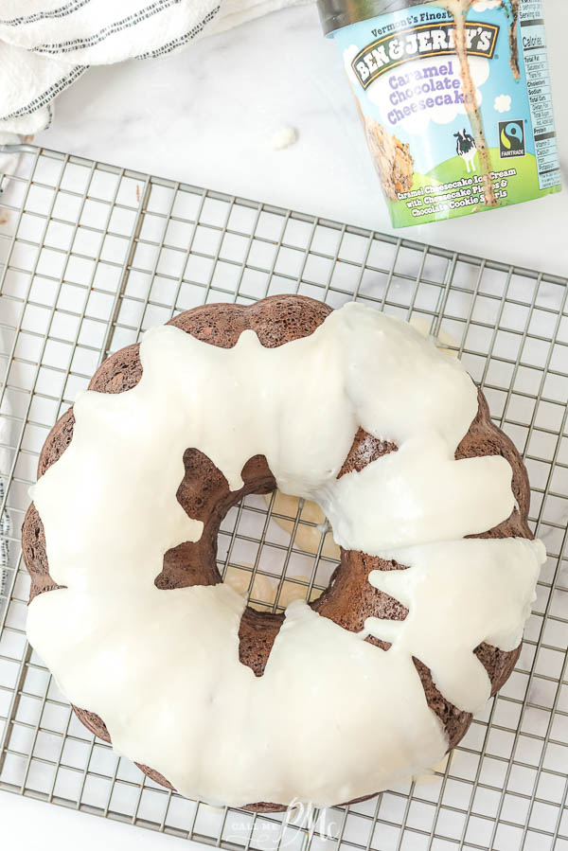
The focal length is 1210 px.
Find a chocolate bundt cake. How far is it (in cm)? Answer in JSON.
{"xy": [321, 651], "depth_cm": 58.2}
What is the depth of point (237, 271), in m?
0.691
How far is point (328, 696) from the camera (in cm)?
57.1
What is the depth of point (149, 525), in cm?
58.0
